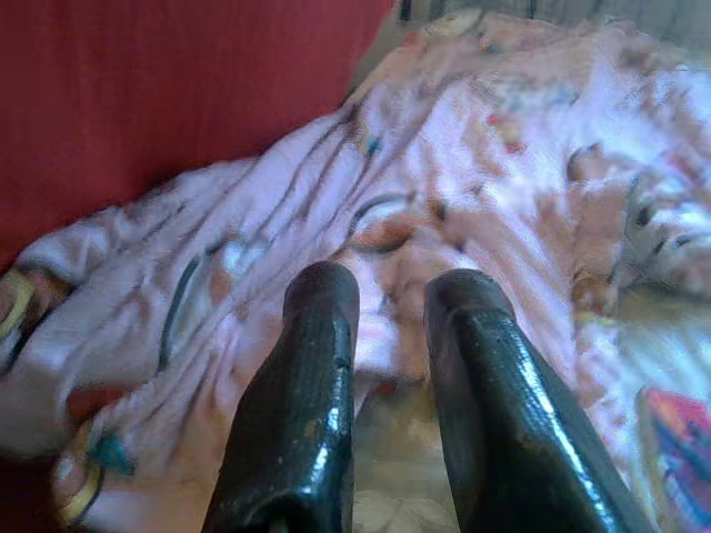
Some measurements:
Operator: Does the point at x=428, y=272 appear deeper in the image than the point at x=614, y=102?
Robot: no
Operator: How far does the camera sit from the point at x=531, y=247 in cm? Leave out the unit.
Robot: 46.9
Operator: What's the camera depth reading for the point at x=131, y=224 in cm? Leave out the unit.
Robot: 42.7
Operator: Tell me how far into the scene the point at x=628, y=362 sits, measured from the camera. Report lengths in cm. Leave out the unit.
Robot: 43.9
